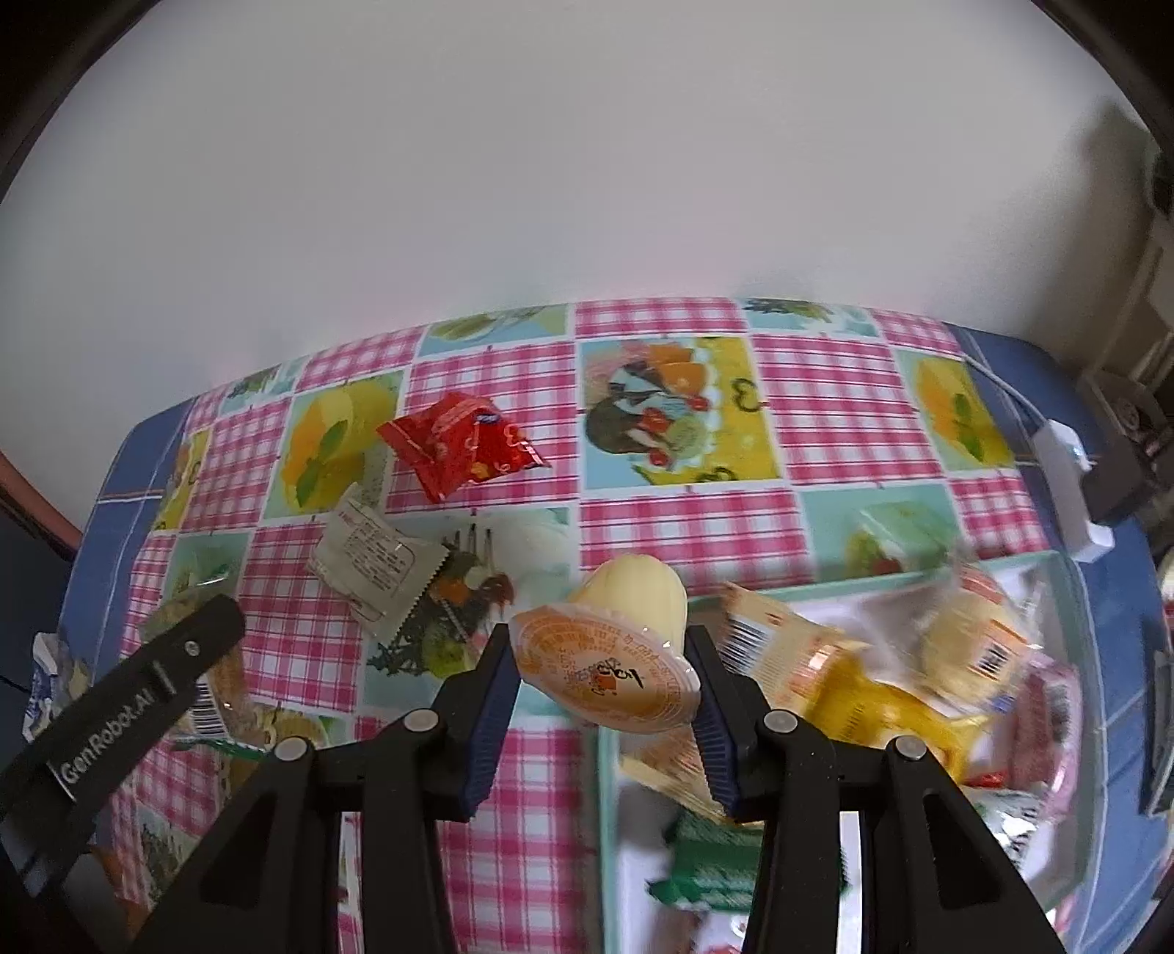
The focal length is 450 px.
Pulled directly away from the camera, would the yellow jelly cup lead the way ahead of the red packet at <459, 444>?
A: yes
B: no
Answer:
B: no
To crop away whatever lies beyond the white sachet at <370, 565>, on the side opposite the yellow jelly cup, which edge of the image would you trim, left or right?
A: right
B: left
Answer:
B: left
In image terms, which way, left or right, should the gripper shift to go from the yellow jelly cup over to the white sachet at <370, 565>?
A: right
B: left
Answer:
B: left
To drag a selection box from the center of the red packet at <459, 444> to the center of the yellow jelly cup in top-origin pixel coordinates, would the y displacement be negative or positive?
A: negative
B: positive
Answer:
B: positive
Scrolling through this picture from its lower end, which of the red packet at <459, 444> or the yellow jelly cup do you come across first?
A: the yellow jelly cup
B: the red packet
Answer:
A: the yellow jelly cup
